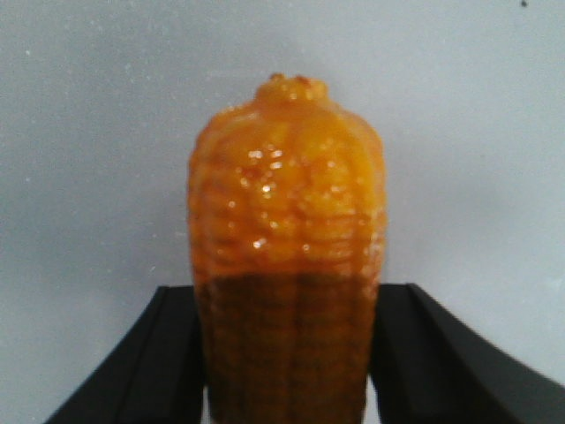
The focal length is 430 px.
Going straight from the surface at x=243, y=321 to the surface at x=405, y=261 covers 0.062 m.
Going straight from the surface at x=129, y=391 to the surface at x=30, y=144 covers 0.076 m.
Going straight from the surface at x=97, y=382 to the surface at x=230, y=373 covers 0.025 m.
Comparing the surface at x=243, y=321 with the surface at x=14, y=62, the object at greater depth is the surface at x=14, y=62.
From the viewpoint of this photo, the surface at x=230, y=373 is 0.088 m away.
